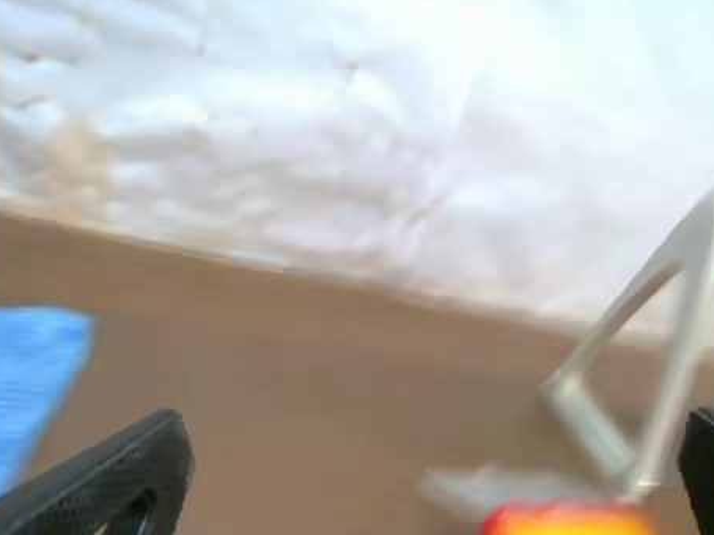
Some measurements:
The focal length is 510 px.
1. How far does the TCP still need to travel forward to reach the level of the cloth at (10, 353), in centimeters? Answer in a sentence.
Only counting the approach direction, the cloth at (10, 353) is forward of the fingertip plane by 19.0 centimeters.
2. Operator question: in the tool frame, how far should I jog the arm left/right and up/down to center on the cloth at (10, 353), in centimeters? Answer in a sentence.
In the gripper frame, pointing the fingers straight at the cloth at (10, 353) calls for a shift of 29.8 centimeters left and 14.1 centimeters down.
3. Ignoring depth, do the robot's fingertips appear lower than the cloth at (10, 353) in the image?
Yes.
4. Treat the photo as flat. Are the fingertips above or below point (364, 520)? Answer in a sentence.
In the photo, the fingertips are above point (364, 520).
